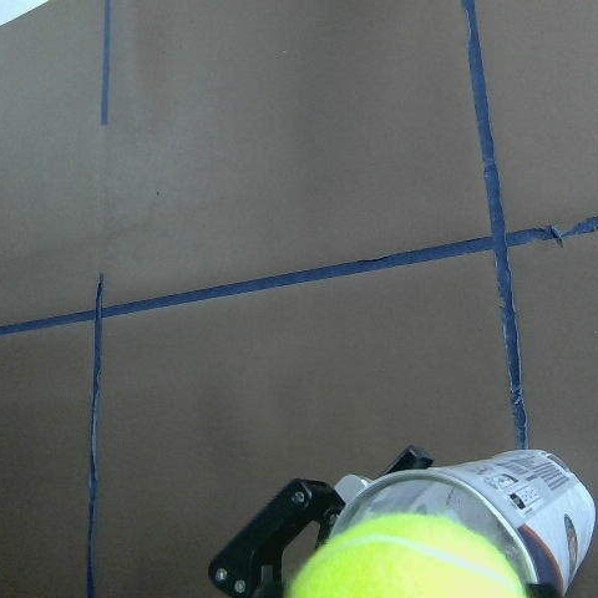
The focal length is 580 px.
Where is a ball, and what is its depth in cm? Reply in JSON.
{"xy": [406, 555], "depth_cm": 12.8}
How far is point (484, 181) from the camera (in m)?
0.427
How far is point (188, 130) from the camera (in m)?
0.566
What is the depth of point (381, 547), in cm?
13.1
